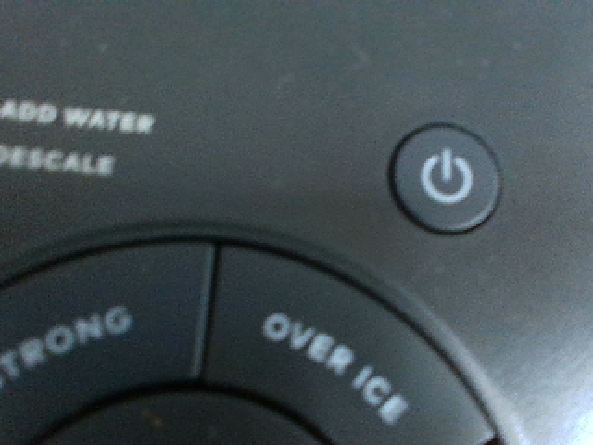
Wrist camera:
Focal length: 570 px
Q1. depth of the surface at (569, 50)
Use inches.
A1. 2.6

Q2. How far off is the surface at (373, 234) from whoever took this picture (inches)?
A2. 2.3

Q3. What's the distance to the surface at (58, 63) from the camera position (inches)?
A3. 2.3

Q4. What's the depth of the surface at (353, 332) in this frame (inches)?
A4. 2.2

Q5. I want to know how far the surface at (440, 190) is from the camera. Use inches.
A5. 2.4

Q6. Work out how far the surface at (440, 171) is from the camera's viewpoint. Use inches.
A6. 2.4

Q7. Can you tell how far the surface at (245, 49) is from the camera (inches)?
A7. 2.4

